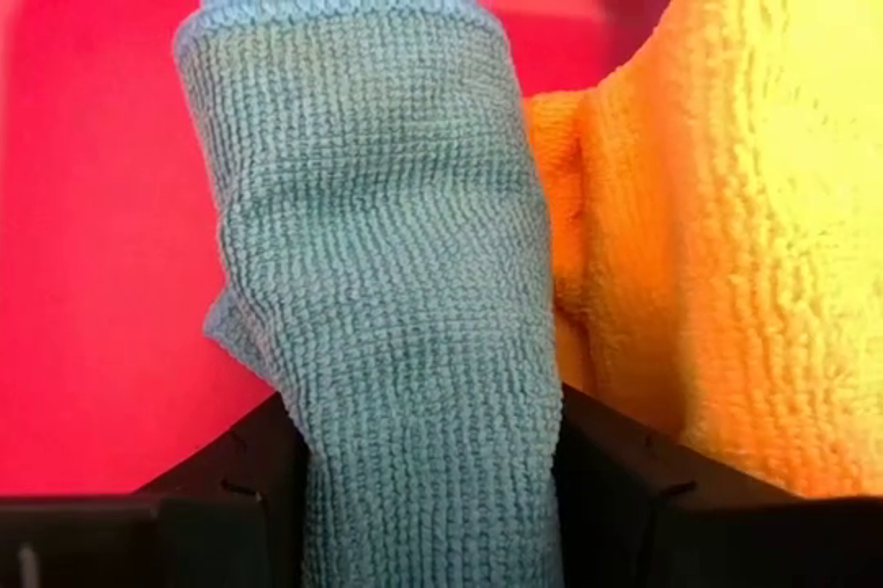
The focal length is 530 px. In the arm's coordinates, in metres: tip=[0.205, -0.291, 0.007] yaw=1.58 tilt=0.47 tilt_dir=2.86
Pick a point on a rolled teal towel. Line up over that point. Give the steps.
Rolled teal towel: at (376, 245)
Going straight down, the gripper lands at: (413, 391)
Gap right in the image ≈ -0.014 m
Gap up in the image ≈ 0.024 m
Image right, in the arm's axes = (cos(yaw), sin(yaw)) = (cos(1.58), sin(1.58)) = (-0.009, 1.000)
Image up, in the arm's axes = (-sin(yaw), cos(yaw)) = (-1.000, -0.009)
Move = gap right * image right + gap up * image up = -0.014 * (-0.009, 1.000) + 0.024 * (-1.000, -0.009) = (-0.024, -0.014) m
Target = tip + move = (0.205, -0.291) + (-0.024, -0.014) = (0.181, -0.305) m
Distance to move = sqrt((-0.024)^2 + (-0.014)^2) = 0.028 m
Lined up before moving (within 0.02 m)? 0.028 >= 0.02, so no
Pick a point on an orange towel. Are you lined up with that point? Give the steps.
Orange towel: at (720, 245)
Going straight down, the gripper lands at: (413, 391)
Gap right in the image ≈ 0.028 m
Gap up in the image ≈ 0.022 m
Image right, in the arm's axes = (cos(yaw), sin(yaw)) = (cos(1.58), sin(1.58)) = (-0.009, 1.000)
Image up, in the arm's axes = (-sin(yaw), cos(yaw)) = (-1.000, -0.009)
Move = gap right * image right + gap up * image up = 0.028 * (-0.009, 1.000) + 0.022 * (-1.000, -0.009) = (-0.022, 0.028) m
Target = tip + move = (0.205, -0.291) + (-0.022, 0.028) = (0.183, -0.263) m
Distance to move = sqrt((-0.022)^2 + 0.028^2) = 0.036 m
Lined up (within 0.02 m)? 0.036 >= 0.02, so no
